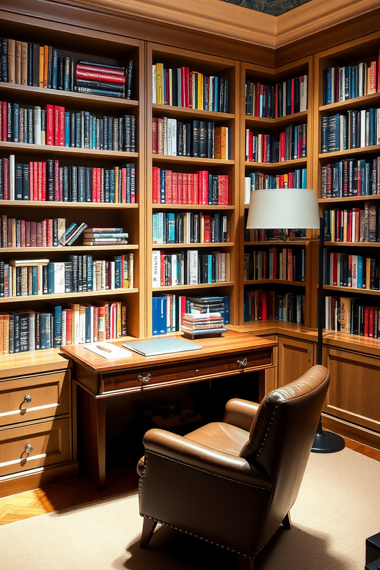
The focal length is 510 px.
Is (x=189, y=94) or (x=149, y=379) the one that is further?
(x=189, y=94)

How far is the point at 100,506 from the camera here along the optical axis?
8.95ft

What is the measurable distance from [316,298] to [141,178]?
160cm

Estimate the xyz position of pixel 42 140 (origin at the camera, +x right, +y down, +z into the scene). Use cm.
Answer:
(-91, -89, 306)

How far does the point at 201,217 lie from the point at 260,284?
98cm

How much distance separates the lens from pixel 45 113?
3053 millimetres

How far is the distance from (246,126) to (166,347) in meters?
2.02

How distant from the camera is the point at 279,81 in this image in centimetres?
419

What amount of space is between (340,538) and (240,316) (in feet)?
5.87

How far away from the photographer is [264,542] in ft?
6.99

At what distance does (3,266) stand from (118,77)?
1.44 meters

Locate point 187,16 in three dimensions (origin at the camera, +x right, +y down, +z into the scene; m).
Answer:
(-0.02, -1.81, 3.37)

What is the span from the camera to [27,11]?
2.86 meters

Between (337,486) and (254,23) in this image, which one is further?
(254,23)

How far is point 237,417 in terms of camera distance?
2.79m

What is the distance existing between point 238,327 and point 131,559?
1971 millimetres

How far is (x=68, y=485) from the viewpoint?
2.95 m

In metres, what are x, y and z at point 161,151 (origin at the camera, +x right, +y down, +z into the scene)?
(-0.20, -0.94, 3.52)

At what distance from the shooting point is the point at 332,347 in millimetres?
3674

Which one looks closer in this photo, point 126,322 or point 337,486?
point 337,486

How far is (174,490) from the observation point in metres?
2.23
